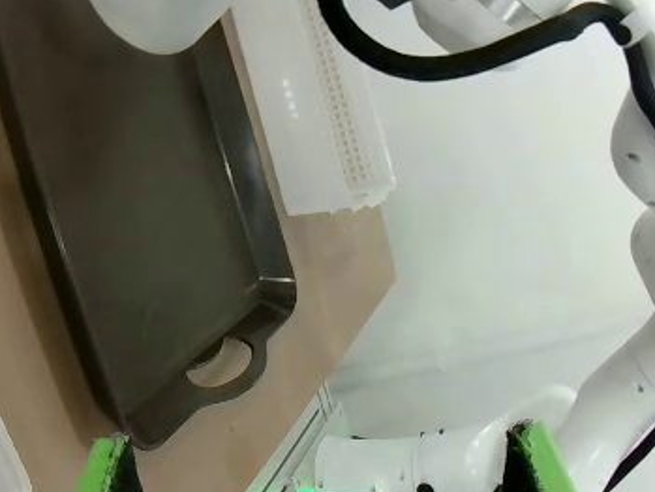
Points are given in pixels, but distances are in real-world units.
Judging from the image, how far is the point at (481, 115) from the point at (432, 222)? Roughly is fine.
31 cm
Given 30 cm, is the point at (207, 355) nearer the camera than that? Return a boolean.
false
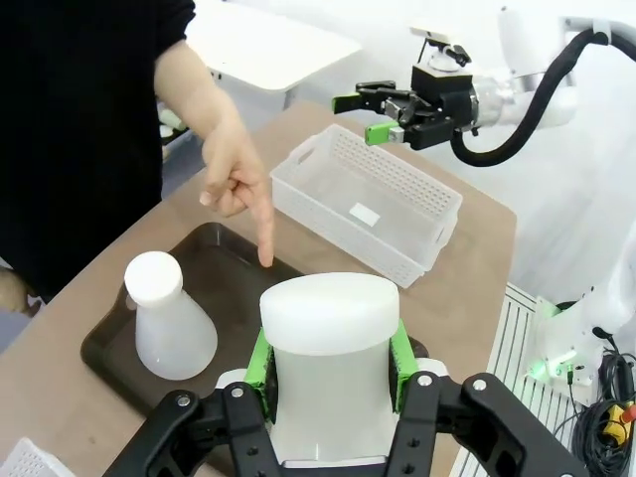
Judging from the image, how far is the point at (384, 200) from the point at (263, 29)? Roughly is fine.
88 cm
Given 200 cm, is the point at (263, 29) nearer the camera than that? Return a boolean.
true
